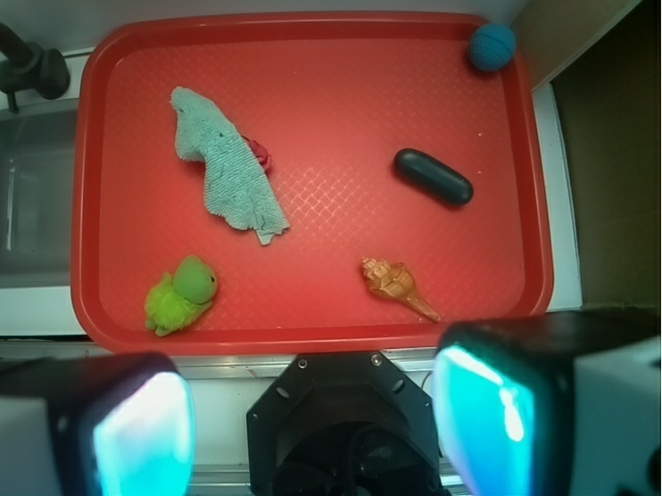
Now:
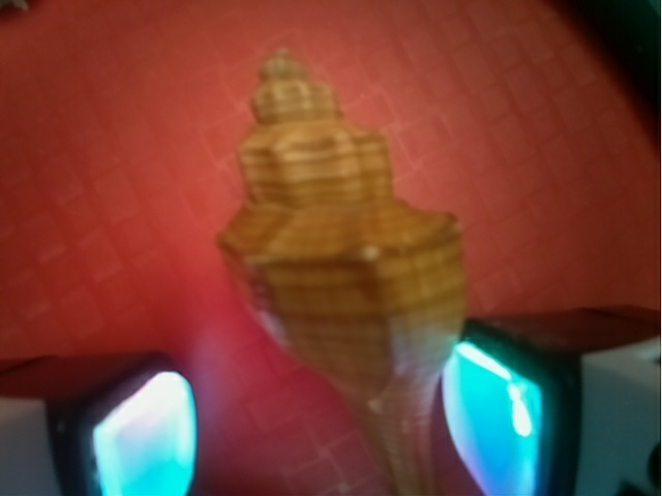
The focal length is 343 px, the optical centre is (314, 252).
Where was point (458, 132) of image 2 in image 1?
[394, 227]
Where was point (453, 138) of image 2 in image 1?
[393, 229]
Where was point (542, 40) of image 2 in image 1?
[406, 194]
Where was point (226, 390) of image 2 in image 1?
[366, 304]
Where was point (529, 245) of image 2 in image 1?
[420, 245]
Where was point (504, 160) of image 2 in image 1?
[407, 228]
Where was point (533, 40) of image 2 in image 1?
[403, 195]
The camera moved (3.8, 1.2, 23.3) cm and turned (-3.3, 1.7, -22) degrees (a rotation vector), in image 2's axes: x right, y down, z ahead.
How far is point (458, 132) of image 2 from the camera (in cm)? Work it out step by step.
Match in image 1: (394, 227)
Lens distortion: small
Corrected for the turn = (394, 227) rotated by (3.3, -1.7, 22) degrees = (391, 238)
Shift in y = 238 - 132 = 106 px
Pixels from centre = 238 - 252 = -14 px
Depth = (focal length * move down - pixels from centre * move ahead) / shift = (343 * 1.2 - (-14) * 23.3) / 106 = (411.6 - (-326.2)) / 106 = 737.8 / 106 = 7.0 cm
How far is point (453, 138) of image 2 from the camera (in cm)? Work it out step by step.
Match in image 1: (393, 229)
Lens distortion: small
Corrected for the turn = (393, 229) rotated by (3.3, -1.7, 22) degrees = (389, 239)
Shift in y = 239 - 138 = 101 px
Pixels from centre = 239 - 252 = -13 px
Depth = (focal length * move down - pixels from centre * move ahead) / shift = (343 * 1.2 - (-13) * 23.3) / 101 = (411.6 - (-302.9)) / 101 = 714.5 / 101 = 7.1 cm
